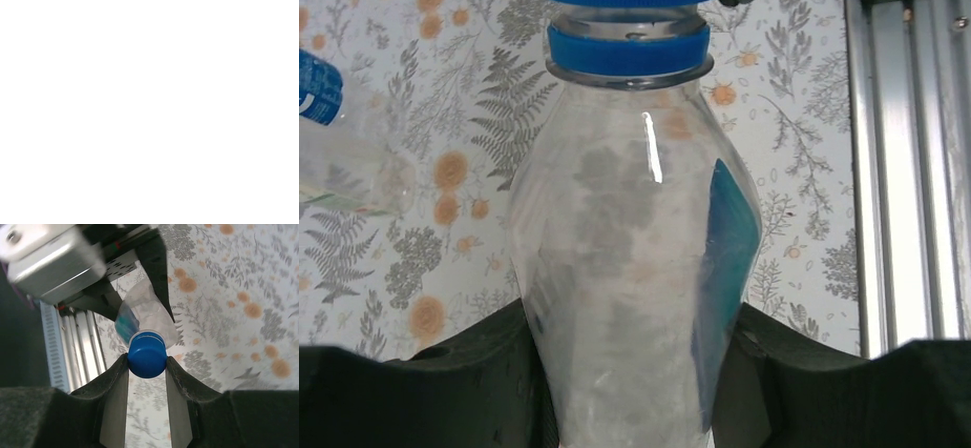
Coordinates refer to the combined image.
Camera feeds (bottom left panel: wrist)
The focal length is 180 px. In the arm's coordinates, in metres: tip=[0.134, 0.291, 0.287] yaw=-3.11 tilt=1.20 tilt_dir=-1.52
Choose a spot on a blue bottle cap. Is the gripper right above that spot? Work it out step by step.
Blue bottle cap: pixel (147, 357)
Spot straight below the gripper: (148, 358)
Error right in the picture ≈ 0.000 m
Error up in the picture ≈ -0.002 m
Picture right, in the arm's axes = (cos(yaw), sin(yaw)) = (cos(-3.11), sin(-3.11)) = (-1.000, -0.032)
Picture up, in the arm's axes = (-sin(yaw), cos(yaw)) = (0.032, -1.000)
Move = error right · picture right + error up · picture up = 0.000 · (-1.000, -0.032) + (-0.002) · (0.032, -1.000) = (0.000, 0.002) m
Goal = tip + move = (0.134, 0.291) + (0.000, 0.002) = (0.134, 0.293) m
Length of the move = √(0.000² + 0.002²) = 0.002 m
Lined up (within 0.02 m)? 0.002 < 0.02, so yes
